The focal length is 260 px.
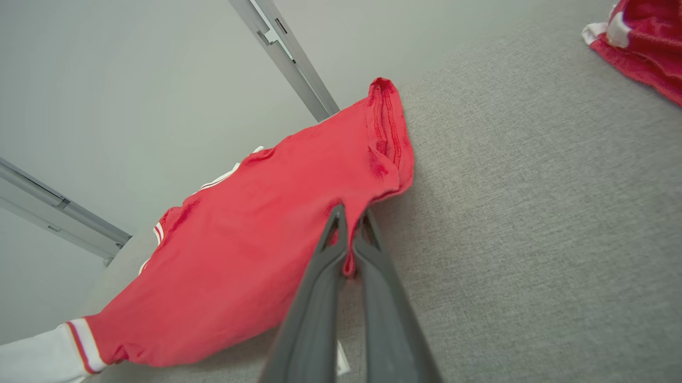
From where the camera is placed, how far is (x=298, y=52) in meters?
0.63

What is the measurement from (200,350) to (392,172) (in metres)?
0.20

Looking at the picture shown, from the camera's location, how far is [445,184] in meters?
0.20

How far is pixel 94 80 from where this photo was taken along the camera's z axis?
2.206 ft

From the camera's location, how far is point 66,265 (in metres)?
0.88

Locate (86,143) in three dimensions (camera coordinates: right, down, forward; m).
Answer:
(-0.804, -0.144, 0.800)

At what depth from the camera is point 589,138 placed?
16.6 centimetres

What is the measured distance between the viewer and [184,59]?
64.1 centimetres

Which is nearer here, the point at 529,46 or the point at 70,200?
the point at 529,46

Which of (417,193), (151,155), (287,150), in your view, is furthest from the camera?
(151,155)

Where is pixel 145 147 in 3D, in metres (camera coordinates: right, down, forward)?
(-0.616, -0.130, 0.814)

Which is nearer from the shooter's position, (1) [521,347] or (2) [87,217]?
(1) [521,347]

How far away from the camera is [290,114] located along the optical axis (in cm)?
73.9

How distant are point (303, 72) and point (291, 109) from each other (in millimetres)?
111

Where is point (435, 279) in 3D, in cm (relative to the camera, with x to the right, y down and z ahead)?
(5.9, 5.6, 16.1)

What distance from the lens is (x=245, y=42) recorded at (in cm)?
61.8

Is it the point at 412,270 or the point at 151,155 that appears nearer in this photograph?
the point at 412,270

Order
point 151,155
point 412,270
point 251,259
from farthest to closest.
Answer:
point 151,155, point 251,259, point 412,270

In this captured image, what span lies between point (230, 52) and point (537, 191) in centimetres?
69.8

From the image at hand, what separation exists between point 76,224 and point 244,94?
89.6 centimetres

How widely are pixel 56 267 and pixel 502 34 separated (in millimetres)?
1382

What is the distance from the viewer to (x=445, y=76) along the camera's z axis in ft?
1.02
